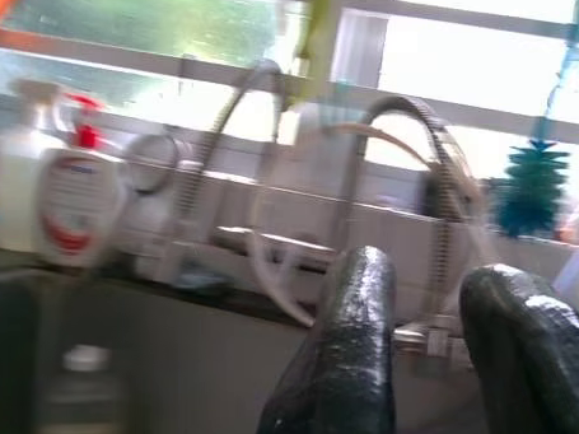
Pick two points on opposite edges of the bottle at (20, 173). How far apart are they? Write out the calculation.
Physical size ≈ 19.1 cm
Opposite edges: (0, 246), (47, 83)
Size in the image = √((47 − 0)² + (246 − 83)²) = 170 px
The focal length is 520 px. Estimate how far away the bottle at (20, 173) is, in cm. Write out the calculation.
Depth = focal length × physical size / size in the image = 520 × 19.1 / 170 = 58.4 cm
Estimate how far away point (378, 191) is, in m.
0.625
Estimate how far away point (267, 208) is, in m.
0.555
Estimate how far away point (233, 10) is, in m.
0.644
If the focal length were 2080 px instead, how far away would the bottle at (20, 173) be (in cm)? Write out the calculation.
Depth = focal length × physical size / size in the image = 2080 × 19.1 / 170 = 233.7 cm
